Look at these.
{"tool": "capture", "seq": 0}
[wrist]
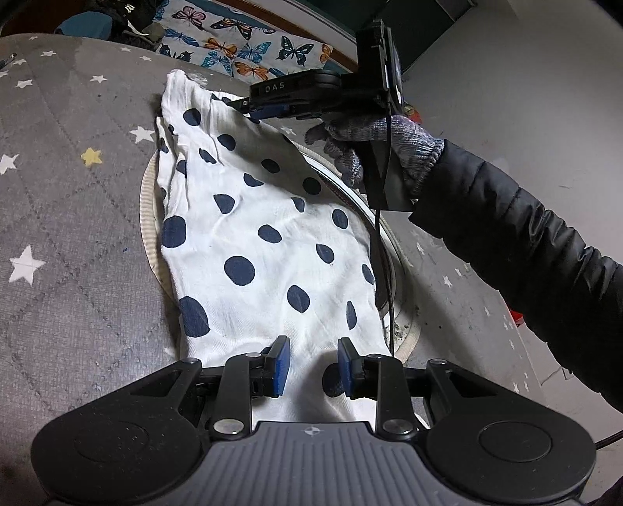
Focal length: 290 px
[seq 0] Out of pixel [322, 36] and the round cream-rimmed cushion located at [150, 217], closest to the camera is the round cream-rimmed cushion located at [150, 217].
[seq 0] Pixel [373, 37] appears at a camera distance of 178 mm.
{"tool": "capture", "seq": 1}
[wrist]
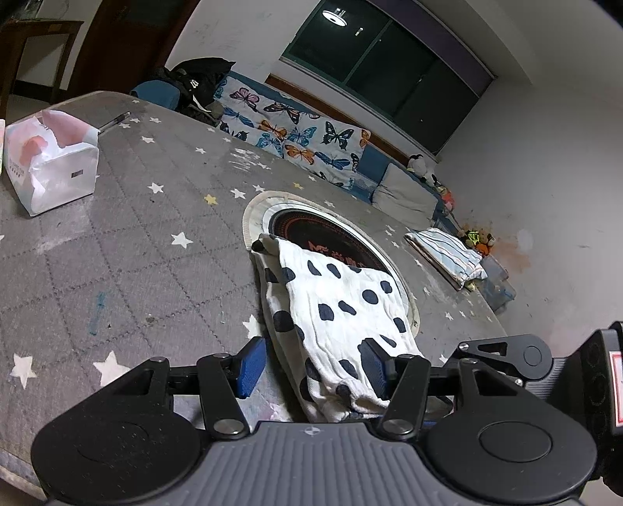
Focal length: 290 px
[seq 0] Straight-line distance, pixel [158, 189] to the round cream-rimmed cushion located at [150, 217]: 31 mm.
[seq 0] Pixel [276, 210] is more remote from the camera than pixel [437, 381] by 166 mm.
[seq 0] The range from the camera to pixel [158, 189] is 188 mm.
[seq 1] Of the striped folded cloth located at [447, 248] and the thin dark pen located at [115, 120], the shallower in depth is the thin dark pen.
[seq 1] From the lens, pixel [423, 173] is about 2360 mm away.
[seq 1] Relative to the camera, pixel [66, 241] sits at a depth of 183 mm.
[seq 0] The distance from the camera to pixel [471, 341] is 356 mm.
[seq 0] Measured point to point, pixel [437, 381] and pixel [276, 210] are 200 mm apart.
